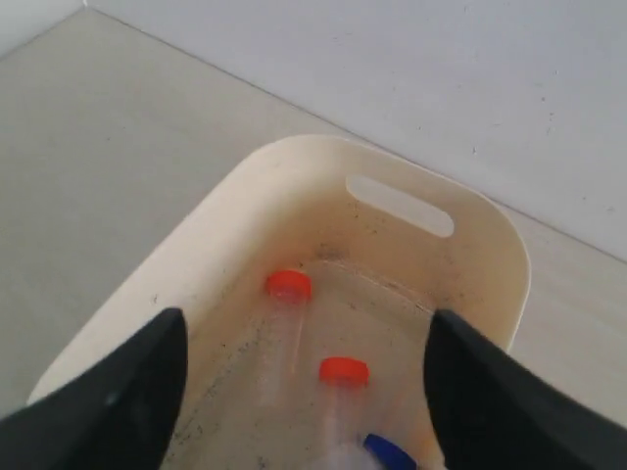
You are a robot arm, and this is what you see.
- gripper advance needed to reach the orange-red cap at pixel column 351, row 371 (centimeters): 18
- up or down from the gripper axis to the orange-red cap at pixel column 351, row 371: down
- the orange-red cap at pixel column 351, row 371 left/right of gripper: right
